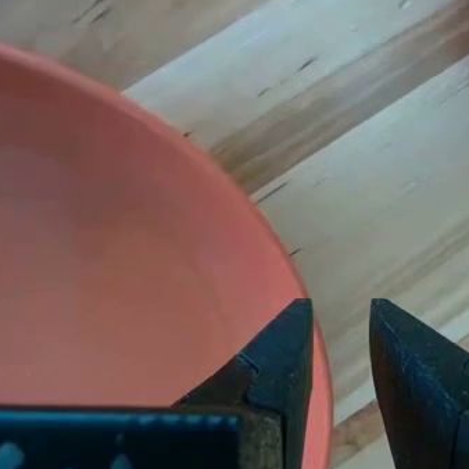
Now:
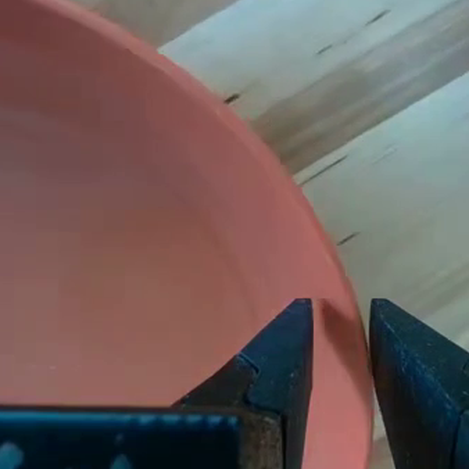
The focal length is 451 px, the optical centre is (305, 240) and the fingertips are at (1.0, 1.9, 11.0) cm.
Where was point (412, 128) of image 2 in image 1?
[342, 157]
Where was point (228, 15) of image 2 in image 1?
[180, 64]
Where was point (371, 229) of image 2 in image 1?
[316, 242]
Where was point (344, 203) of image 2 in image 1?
[291, 219]
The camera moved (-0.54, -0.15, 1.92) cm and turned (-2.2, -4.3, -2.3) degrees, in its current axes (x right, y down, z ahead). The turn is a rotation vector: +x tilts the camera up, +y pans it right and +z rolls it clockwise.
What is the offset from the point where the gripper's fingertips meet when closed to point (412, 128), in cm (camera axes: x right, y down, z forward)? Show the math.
Match in image 1: (342, 157)
Lens distortion: small
Corrected for the turn = (342, 157) rotated by (2.2, 4.3, 2.3) degrees = (381, 140)
Shift in x = 381 - 412 = -31 px
Pixels from centre = 381 - 305 = 76 px
Depth = (focal length * move right - pixels from centre * move ahead) / shift = (451 * (-0.54) - 76 * 1.92) / (-31) = (-243.54 - 145.92) / (-31) = -389.46 / (-31) = 12.6 cm
Right of the camera = (x - centre x) * depth / focal length = (412 - 305) * 12.6 / 451 = 3.0 cm
Down from the camera = (y - centre y) * depth / focal length = (128 - 240) * 12.6 / 451 = -3.1 cm
Offset = (right, down, depth) - fingertips = (3.0, -3.1, 12.6) - (1.0, 1.9, 11.0) = (2.0, -5.0, 1.6) cm
If I closed now, would that point be between the fingertips? no
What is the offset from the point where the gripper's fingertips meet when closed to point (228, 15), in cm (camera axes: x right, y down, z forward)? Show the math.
Match in image 1: (180, 64)
Lens distortion: small
Corrected for the turn = (180, 64) rotated by (2.2, 4.3, 2.3) degrees = (222, 43)
Shift in y = 43 - 15 = 28 px
Pixels from centre = 43 - 240 = -197 px
Depth = (focal length * move down - pixels from centre * move ahead) / shift = (451 * (-0.15) - (-197) * 1.92) / 28 = (-67.65 - (-378.24)) / 28 = 310.59 / 28 = 11.1 cm
Right of the camera = (x - centre x) * depth / focal length = (228 - 305) * 11.1 / 451 = -1.9 cm
Down from the camera = (y - centre y) * depth / focal length = (15 - 240) * 11.1 / 451 = -5.5 cm
Offset = (right, down, depth) - fingertips = (-1.9, -5.5, 11.1) - (1.0, 1.9, 11.0) = (-2.9, -7.4, 0.1) cm
If I closed now, would that point be between the fingertips? no
